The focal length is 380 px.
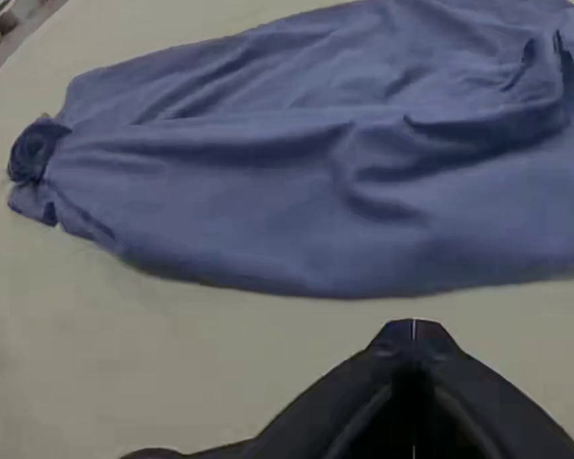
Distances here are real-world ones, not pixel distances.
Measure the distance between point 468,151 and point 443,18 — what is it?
0.508 feet

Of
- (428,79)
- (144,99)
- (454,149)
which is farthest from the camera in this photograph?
(144,99)

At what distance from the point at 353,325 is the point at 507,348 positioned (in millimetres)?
81

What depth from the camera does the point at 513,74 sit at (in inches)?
9.41

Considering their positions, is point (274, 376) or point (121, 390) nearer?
point (274, 376)

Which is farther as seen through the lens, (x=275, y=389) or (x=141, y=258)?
(x=141, y=258)

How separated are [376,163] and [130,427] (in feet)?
0.78

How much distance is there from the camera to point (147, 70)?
438 mm

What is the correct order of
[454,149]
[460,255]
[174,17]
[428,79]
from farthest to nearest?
[174,17] → [428,79] → [454,149] → [460,255]

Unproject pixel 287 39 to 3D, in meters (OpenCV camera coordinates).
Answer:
(-0.009, -0.191, 0.361)

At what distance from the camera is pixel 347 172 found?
25.0cm

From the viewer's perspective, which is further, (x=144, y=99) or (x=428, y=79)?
(x=144, y=99)

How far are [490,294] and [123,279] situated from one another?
251 mm

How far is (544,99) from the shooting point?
20.7 centimetres

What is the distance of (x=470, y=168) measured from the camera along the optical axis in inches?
8.62

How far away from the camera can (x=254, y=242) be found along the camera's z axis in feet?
0.82

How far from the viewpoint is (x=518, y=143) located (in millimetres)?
212

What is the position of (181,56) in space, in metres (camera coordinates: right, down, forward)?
(-0.136, -0.195, 0.420)

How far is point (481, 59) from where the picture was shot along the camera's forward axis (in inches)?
10.35

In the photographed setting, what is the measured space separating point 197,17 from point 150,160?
312 millimetres

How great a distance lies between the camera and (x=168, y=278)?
0.27 metres

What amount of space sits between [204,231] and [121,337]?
9.7 cm

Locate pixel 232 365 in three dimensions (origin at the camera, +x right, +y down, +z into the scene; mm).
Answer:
(-35, 77, 214)
